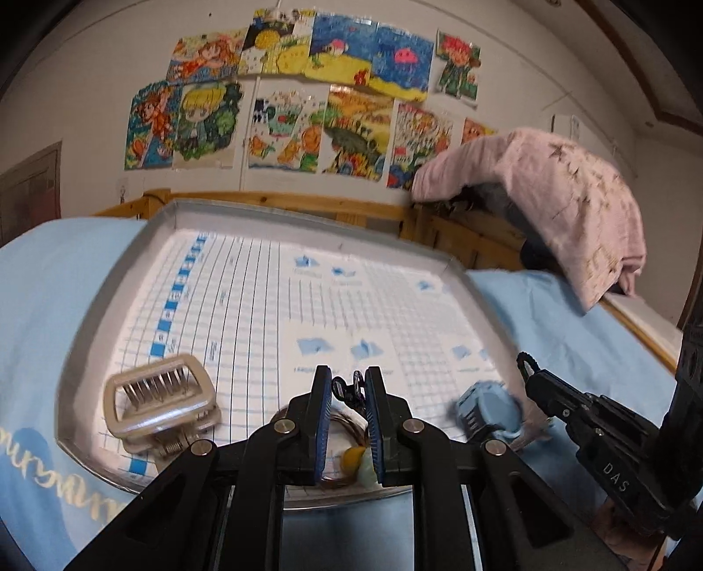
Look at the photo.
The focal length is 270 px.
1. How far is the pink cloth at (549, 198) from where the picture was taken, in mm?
389
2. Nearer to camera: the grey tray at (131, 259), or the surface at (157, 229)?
grey tray at (131, 259)
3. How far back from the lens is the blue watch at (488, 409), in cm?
14.5
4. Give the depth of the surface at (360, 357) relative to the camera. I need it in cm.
19.7
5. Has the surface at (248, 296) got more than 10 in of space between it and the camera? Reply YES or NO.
NO
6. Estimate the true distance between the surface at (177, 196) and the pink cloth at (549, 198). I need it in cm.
113.0
